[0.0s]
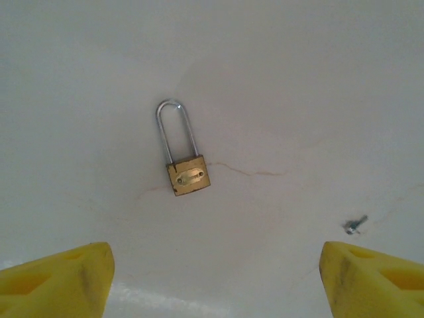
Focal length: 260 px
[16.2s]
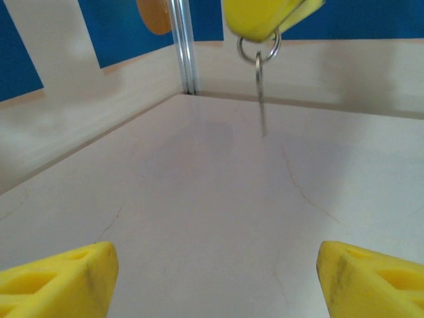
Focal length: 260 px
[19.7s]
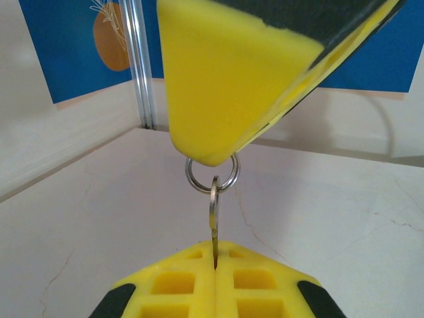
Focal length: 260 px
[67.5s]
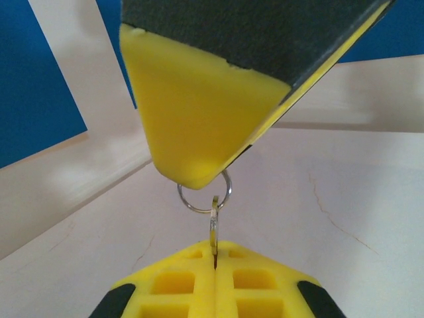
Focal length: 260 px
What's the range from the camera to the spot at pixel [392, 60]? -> approximately 0.51 metres
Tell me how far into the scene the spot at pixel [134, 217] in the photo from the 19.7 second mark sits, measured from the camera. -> approximately 0.40 metres
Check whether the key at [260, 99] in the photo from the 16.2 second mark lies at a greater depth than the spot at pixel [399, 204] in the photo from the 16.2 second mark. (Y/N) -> Y
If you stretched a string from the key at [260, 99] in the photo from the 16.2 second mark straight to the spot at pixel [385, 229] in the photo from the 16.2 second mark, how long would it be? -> approximately 0.42 metres
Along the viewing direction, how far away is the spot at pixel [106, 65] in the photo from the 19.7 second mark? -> approximately 0.65 metres
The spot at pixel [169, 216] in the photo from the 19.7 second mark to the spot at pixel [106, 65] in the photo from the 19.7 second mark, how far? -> approximately 0.46 metres
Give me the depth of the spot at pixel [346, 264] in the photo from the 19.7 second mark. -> approximately 0.31 metres
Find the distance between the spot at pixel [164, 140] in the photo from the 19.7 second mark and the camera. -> approximately 0.67 metres
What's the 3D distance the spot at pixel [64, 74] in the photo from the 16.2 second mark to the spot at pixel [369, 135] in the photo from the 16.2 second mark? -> approximately 0.57 metres
